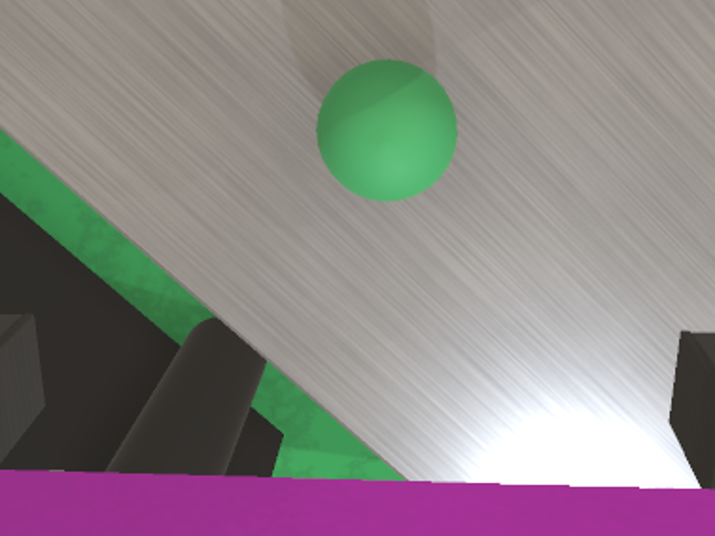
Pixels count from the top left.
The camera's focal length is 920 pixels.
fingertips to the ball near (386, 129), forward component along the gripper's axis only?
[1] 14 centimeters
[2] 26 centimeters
[1] 14 centimeters
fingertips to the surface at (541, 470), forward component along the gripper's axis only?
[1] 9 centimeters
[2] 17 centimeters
[2] 17 centimeters
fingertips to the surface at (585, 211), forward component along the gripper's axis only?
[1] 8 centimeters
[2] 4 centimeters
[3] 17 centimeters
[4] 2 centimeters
[3] 17 centimeters
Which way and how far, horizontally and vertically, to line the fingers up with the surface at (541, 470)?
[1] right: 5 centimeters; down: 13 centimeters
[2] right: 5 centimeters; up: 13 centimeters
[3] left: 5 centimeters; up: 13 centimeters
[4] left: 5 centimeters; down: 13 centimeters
[1] right: 5 centimeters; down: 13 centimeters
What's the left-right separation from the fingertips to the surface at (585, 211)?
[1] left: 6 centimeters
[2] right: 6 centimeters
[2] right: 6 centimeters
